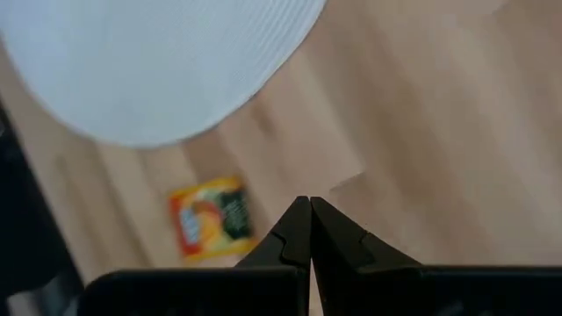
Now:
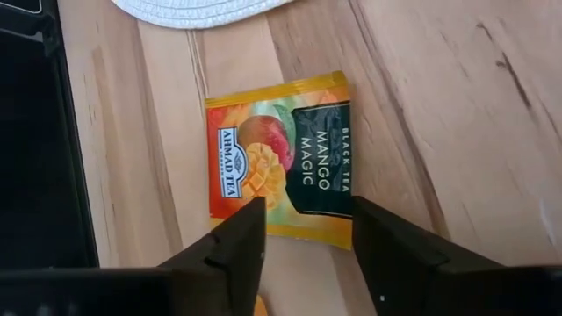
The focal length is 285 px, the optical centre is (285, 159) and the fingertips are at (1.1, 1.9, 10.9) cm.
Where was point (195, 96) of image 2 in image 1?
[146, 187]
